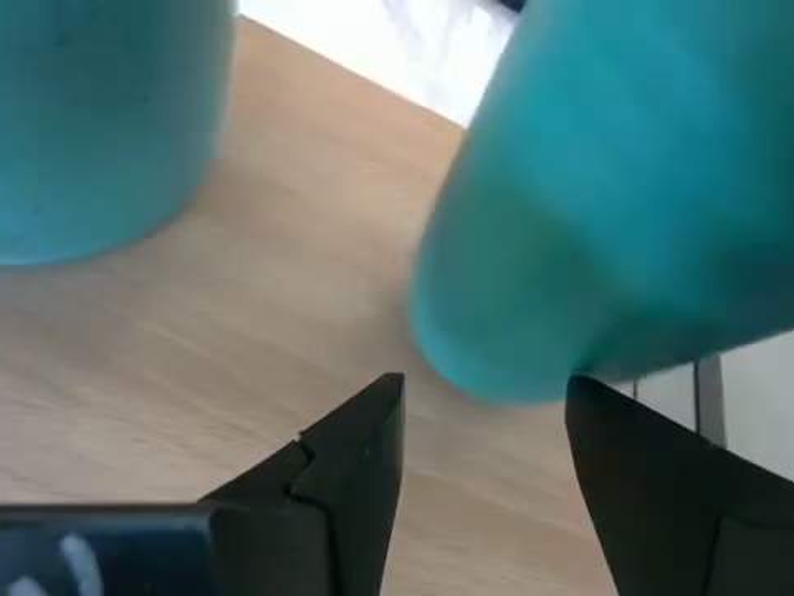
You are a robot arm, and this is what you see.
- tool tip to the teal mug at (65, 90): 0.09 meters.
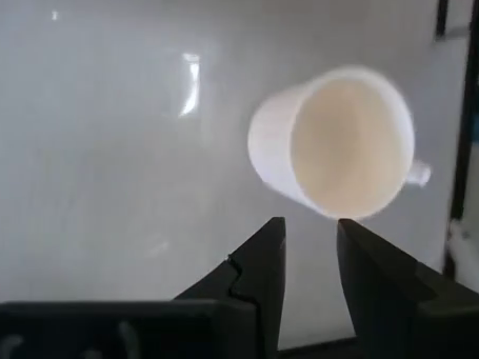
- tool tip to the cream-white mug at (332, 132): 0.19 meters.
